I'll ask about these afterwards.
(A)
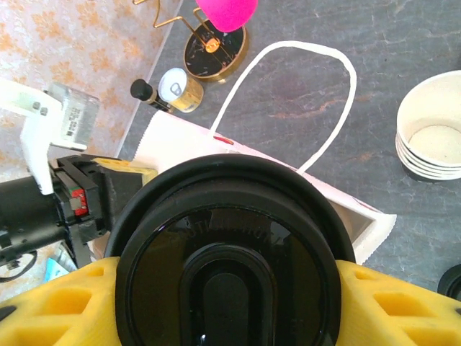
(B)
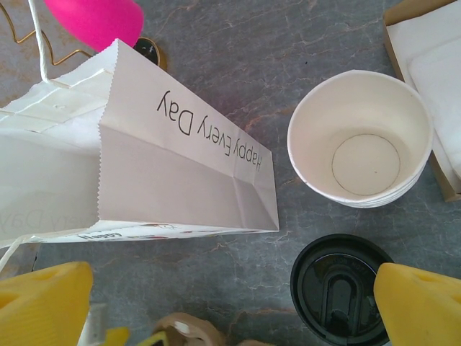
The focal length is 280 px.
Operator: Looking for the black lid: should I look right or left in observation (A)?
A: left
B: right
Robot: A
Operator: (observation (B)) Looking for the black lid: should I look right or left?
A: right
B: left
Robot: A
